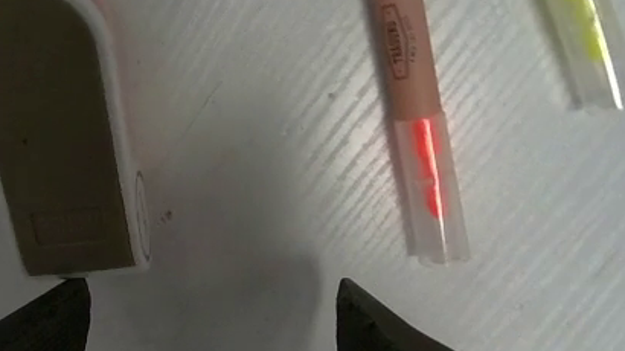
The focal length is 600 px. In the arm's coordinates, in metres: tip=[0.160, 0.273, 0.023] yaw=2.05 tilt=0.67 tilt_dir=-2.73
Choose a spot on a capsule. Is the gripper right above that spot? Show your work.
Capsule: at (55, 133)
Where the gripper would land: (209, 275)
Error right in the picture ≈ -0.031 m
Error up in the picture ≈ 0.041 m
Picture right, in the arm's axes = (cos(yaw), sin(yaw)) = (cos(2.05), sin(2.05)) = (-0.461, 0.887)
Picture up, in the arm's axes = (-sin(yaw), cos(yaw)) = (-0.887, -0.461)
Move = error right · picture right + error up · picture up = -0.031 · (-0.461, 0.887) + 0.041 · (-0.887, -0.461) = (-0.022, -0.046) m
Target = tip + move = (0.160, 0.273) + (-0.022, -0.046) = (0.138, 0.227) m
Distance to move = √((-0.022)² + (-0.046)²) = 0.051 m
Lined up (within 0.02 m)? 0.051 ≥ 0.02, so no
